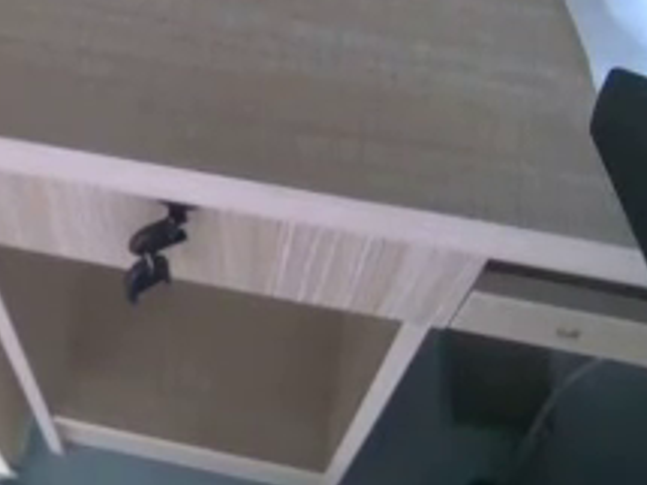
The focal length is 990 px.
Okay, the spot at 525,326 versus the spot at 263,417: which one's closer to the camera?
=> the spot at 525,326
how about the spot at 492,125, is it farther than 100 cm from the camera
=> no
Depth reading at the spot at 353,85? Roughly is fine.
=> 42 cm
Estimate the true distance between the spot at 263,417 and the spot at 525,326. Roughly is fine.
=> 43 cm
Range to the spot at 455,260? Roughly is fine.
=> 44 cm
